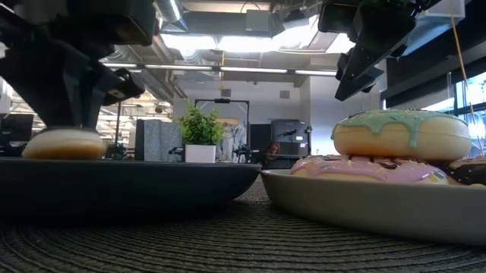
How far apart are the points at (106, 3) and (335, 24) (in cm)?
27.1
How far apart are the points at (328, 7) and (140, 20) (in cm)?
22.7
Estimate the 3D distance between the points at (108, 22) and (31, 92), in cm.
8.1
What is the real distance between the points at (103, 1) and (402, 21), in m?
0.27
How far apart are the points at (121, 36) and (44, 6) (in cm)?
5.6
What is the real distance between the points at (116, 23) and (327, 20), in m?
0.26
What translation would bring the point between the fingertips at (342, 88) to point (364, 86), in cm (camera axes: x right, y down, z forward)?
4.1, -0.9, 3.0
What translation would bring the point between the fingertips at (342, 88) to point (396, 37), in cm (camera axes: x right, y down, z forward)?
4.3, -4.6, -2.9
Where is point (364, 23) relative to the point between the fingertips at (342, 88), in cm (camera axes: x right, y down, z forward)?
1.5, -6.5, -2.0
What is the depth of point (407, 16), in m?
0.24
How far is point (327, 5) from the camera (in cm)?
30.8
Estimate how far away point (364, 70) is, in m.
0.26
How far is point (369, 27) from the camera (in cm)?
26.3
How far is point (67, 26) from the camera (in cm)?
19.9
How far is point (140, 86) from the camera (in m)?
0.28
